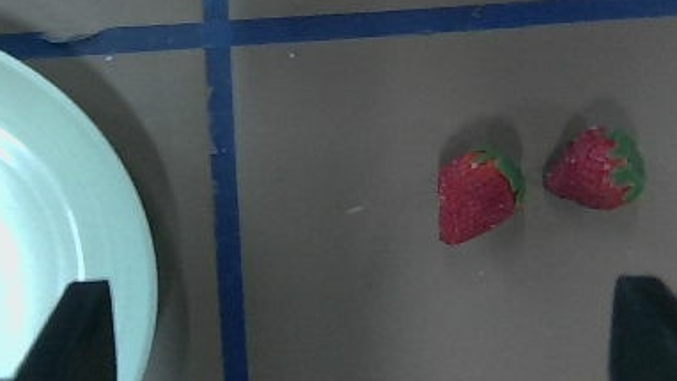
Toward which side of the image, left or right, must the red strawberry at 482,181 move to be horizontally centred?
left

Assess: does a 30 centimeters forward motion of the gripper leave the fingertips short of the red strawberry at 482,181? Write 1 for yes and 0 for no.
0

